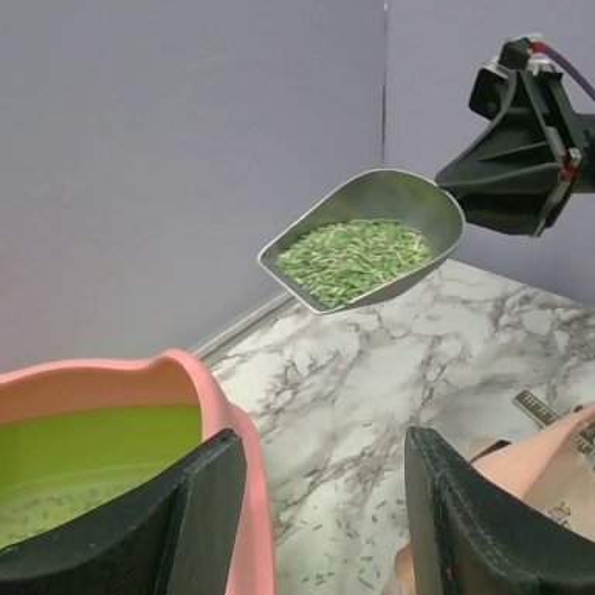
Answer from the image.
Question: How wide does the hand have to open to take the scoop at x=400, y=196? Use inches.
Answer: about 3.0 inches

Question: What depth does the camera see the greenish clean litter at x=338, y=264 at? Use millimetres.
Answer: about 349 millimetres

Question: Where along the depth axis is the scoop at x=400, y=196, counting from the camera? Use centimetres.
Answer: about 39.1 centimetres

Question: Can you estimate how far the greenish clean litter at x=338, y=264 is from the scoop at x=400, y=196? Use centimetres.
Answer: about 7.7 centimetres

